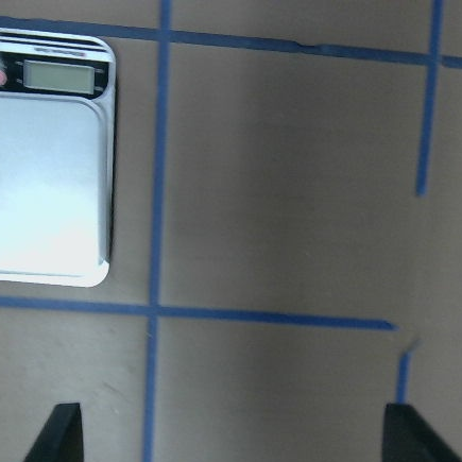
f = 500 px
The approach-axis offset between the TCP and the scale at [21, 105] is 27.8 cm.
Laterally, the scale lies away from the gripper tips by 15.6 cm to the left.
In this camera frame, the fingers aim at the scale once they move up.
